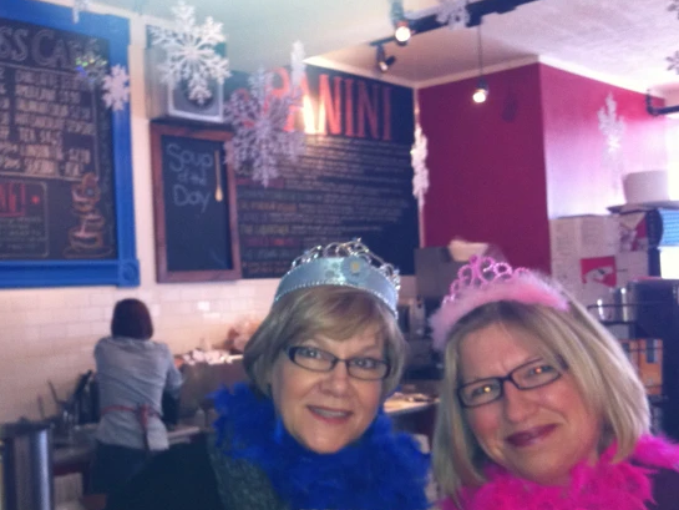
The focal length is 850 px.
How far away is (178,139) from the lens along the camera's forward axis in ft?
15.8

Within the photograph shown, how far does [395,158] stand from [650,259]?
197 cm

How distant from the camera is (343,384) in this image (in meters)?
1.60

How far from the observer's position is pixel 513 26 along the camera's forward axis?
5566 millimetres

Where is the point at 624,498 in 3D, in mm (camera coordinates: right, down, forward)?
(497, 424, 1498)

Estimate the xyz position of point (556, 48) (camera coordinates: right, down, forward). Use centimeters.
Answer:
(154, -147, 617)

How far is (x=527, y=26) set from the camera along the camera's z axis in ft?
18.3

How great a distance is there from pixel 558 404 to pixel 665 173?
17.4 ft

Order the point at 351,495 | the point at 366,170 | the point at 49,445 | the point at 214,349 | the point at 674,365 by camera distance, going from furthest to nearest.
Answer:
the point at 366,170, the point at 214,349, the point at 674,365, the point at 49,445, the point at 351,495

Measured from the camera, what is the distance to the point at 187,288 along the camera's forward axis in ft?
15.8

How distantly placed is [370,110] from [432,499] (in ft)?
13.9

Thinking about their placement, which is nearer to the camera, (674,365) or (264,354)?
(264,354)

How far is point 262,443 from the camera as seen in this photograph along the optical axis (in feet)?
5.26

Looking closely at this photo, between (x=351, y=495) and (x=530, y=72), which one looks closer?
(x=351, y=495)

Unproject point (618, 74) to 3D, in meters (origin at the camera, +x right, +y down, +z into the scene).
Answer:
(2.28, -1.48, 7.13)

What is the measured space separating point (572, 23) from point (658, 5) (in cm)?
51

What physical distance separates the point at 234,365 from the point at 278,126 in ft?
4.92

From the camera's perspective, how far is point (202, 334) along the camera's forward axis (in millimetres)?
4884

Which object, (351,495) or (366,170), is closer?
(351,495)

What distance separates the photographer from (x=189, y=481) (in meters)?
1.55

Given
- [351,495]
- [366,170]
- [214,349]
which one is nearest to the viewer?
[351,495]

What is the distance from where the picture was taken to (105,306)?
4360 millimetres

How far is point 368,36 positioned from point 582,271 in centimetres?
274
